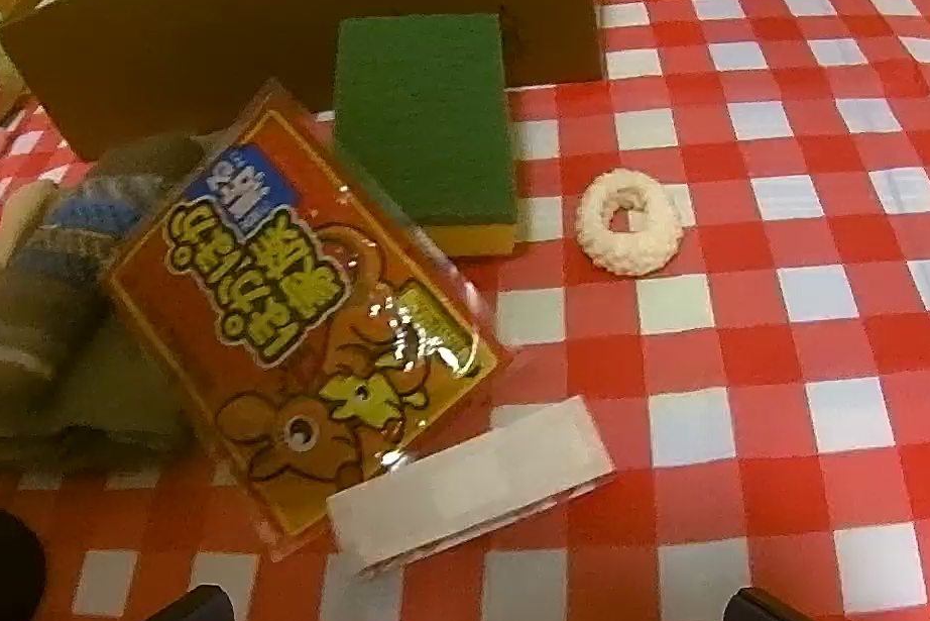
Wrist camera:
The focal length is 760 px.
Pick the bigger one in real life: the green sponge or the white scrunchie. the green sponge
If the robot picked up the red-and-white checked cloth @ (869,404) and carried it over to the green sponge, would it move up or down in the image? up
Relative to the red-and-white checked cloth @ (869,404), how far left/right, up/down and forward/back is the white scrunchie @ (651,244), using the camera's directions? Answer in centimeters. left 6.8 cm, then up 6.1 cm, then forward 4.5 cm
